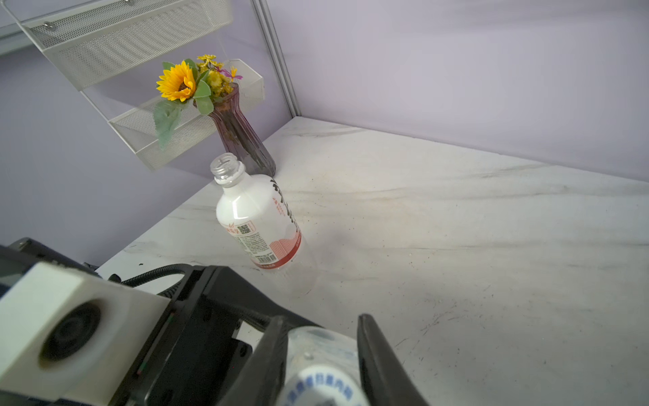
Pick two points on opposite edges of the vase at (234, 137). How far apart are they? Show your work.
Actual size ≈ 7.2 cm
Opposite edges: (223, 143), (253, 129)
Apparent size = √((253 - 223)² + (143 - 129)²) = 33 px
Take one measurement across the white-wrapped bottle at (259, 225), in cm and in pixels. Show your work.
Actual size ≈ 6.6 cm
Opposite edges: (235, 238), (290, 210)
Apparent size = √((290 - 235)² + (238 - 210)²) = 62 px
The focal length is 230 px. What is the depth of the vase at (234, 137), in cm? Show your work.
Depth = focal length · actual size / apparent size = 230 · 7.2 / 33 = 50.2 cm
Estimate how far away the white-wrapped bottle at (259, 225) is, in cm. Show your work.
Depth = focal length · actual size / apparent size = 230 · 6.6 / 62 = 24.5 cm
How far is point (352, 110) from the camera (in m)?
0.66
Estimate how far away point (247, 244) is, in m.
0.25
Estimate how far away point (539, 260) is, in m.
0.30
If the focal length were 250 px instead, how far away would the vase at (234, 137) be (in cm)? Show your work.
Depth = focal length · actual size / apparent size = 250 · 7.2 / 33 = 54.5 cm
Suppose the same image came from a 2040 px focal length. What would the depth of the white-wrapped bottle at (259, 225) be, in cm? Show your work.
Depth = focal length · actual size / apparent size = 2040 · 6.6 / 62 = 217.2 cm
